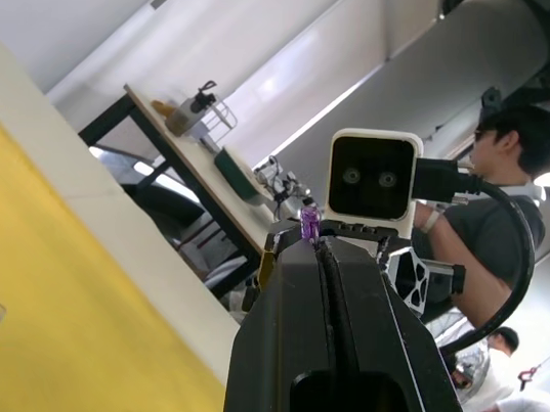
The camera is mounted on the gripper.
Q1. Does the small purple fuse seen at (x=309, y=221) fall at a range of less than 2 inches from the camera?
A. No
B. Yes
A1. A. No

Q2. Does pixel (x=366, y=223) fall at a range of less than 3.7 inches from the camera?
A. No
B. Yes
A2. A. No

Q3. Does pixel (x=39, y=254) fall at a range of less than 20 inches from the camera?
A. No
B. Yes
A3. B. Yes

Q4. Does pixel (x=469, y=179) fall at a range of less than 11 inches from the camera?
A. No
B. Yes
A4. B. Yes

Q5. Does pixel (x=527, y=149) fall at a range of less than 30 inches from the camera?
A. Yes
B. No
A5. B. No

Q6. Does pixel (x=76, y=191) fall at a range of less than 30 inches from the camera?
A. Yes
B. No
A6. A. Yes

